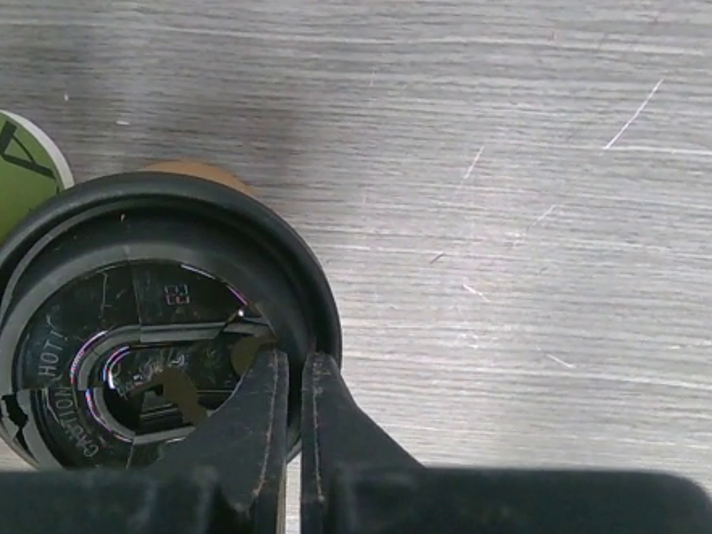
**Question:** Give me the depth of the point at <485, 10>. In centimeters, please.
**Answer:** Approximately 21.3 cm

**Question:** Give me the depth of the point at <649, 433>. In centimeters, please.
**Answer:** Approximately 26.7 cm

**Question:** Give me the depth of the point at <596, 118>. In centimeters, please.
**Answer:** Approximately 22.5 cm

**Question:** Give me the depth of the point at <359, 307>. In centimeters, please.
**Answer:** Approximately 24.8 cm

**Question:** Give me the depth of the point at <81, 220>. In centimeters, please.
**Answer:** Approximately 13.3 cm

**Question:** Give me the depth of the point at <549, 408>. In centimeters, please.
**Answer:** Approximately 26.3 cm

